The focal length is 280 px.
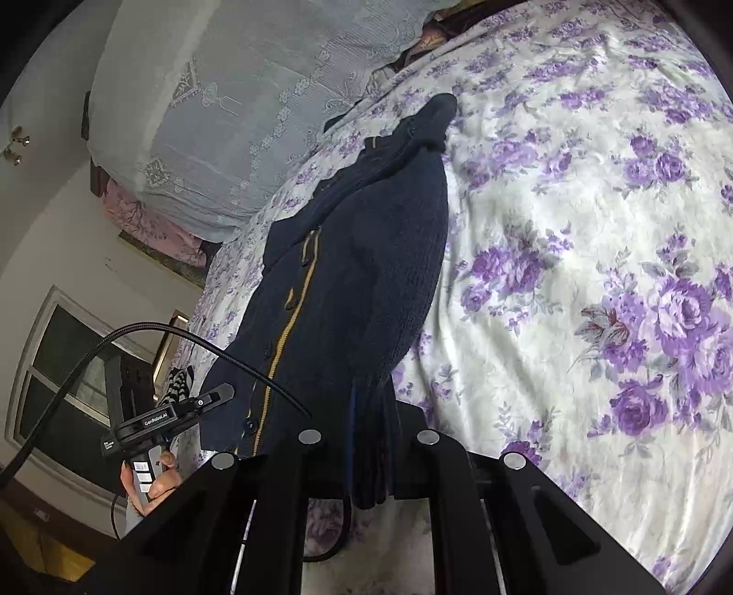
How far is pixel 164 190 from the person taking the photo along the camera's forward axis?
92.0 centimetres

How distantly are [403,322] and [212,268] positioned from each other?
127.7 cm

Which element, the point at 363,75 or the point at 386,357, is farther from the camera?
the point at 363,75

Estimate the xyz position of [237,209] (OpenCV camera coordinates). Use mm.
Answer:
(-545, -427, 1030)

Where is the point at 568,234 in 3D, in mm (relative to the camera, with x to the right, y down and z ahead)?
(89, -34, 98)

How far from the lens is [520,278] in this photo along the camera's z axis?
0.366 feet

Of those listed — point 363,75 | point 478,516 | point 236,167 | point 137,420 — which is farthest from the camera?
point 236,167

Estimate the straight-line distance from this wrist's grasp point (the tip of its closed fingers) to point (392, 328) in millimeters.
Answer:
36

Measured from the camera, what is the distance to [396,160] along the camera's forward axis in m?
0.250

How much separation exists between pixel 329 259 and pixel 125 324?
2.025 metres

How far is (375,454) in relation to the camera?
0.101 meters

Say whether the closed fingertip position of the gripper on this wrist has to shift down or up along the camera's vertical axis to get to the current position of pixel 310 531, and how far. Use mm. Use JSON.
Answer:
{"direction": "down", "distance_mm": 83}

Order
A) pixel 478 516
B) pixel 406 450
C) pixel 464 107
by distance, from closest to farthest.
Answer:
pixel 478 516 < pixel 406 450 < pixel 464 107

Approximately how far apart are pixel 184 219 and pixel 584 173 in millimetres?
1441

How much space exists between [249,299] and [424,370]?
390mm

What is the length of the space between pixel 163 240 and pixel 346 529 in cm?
195.3

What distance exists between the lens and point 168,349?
1.523 m

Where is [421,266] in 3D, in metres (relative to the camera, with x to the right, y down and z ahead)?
(0.030, -0.025, 0.154)

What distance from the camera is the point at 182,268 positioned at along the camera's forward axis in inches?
65.81

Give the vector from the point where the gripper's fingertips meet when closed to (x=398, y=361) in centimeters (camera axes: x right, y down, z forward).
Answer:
(1.4, -1.1, 1.2)

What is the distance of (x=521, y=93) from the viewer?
0.173m

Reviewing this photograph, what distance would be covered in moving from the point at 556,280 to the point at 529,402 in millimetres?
50

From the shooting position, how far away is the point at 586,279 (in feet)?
0.282

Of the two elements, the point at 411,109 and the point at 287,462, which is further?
the point at 411,109

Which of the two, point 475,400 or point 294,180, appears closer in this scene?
point 475,400

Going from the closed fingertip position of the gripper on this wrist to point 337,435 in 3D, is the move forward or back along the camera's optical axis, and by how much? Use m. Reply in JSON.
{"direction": "back", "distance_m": 0.046}

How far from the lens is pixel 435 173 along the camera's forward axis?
0.199 meters
